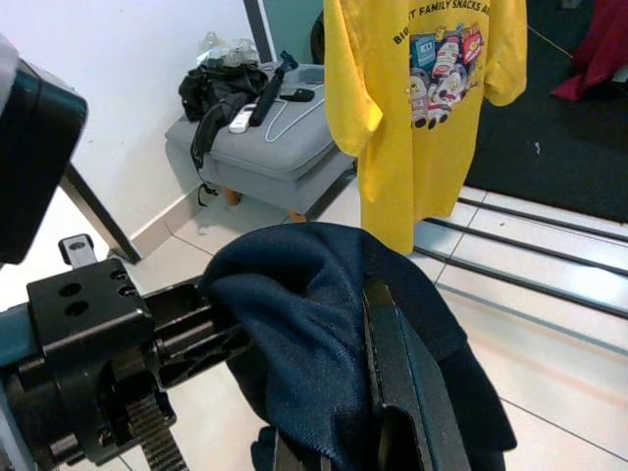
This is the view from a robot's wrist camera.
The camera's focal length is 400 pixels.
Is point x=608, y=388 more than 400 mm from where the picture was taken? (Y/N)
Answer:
Y
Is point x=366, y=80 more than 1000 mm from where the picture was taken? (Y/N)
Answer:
N
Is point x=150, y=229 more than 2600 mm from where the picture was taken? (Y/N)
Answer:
N
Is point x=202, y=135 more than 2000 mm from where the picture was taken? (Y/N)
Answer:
N
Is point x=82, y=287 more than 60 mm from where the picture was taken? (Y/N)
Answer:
Y
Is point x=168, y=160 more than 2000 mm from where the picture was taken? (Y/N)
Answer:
N
